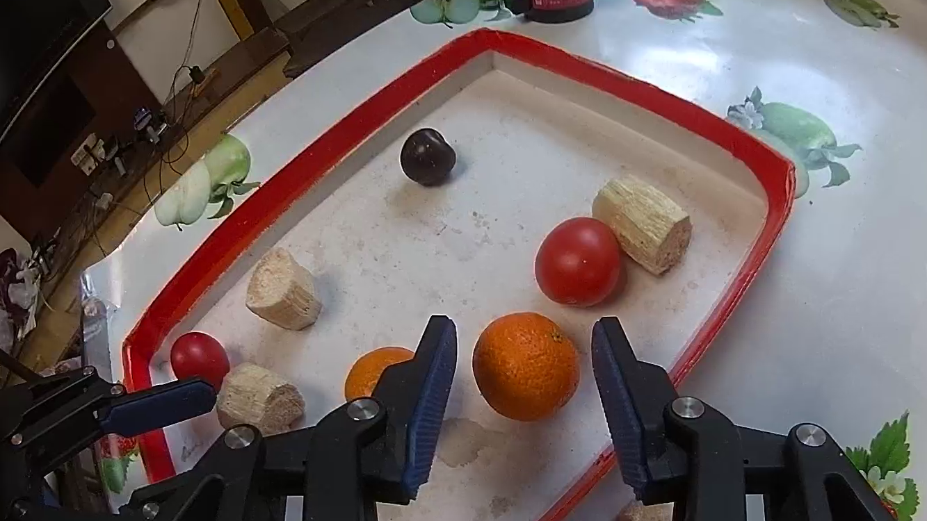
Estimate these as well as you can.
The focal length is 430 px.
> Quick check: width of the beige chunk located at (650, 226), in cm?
2.6 cm
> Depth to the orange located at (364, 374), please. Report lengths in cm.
13.2 cm
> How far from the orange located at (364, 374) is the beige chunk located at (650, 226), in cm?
11.3 cm
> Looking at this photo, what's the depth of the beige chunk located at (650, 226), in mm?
150 mm
